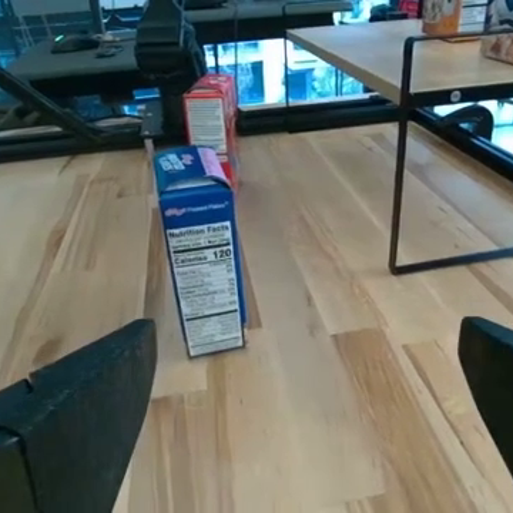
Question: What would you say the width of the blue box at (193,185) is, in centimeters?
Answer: approximately 4 centimeters

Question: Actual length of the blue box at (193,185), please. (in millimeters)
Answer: approximately 134 millimeters

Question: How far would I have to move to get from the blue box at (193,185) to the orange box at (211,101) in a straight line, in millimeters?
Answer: approximately 230 millimeters

